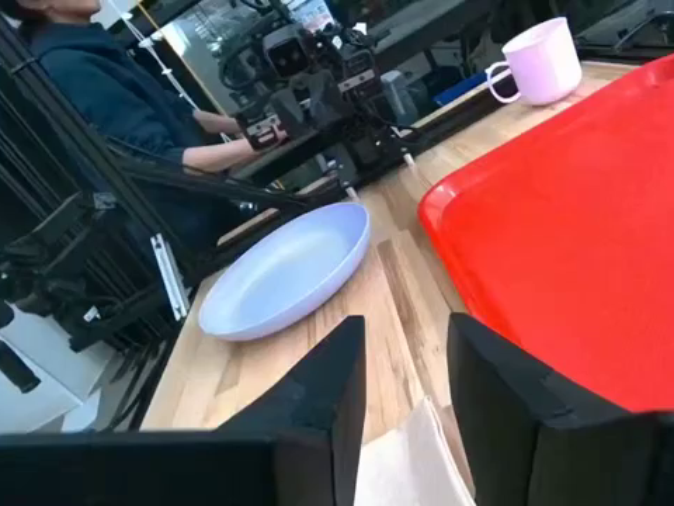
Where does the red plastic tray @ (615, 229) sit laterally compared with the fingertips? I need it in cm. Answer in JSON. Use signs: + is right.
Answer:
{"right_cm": 19.2}
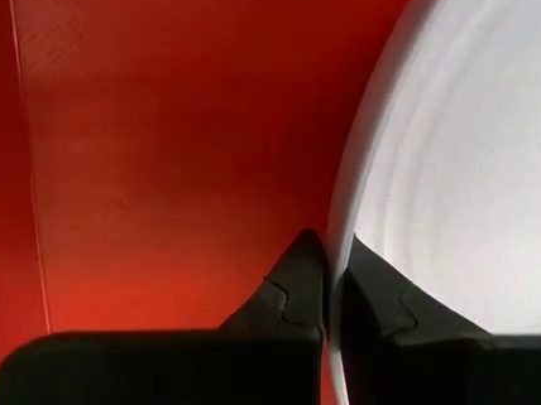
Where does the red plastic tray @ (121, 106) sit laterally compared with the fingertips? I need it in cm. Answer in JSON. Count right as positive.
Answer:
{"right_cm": -5.6}
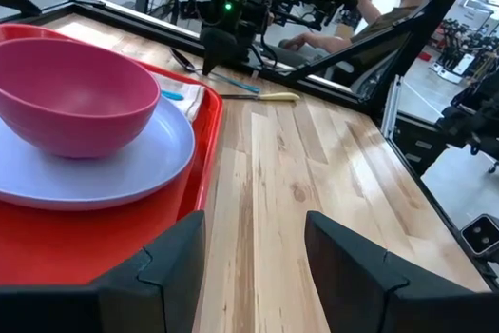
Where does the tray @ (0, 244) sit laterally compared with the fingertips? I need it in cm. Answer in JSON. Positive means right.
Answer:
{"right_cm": -18.1}
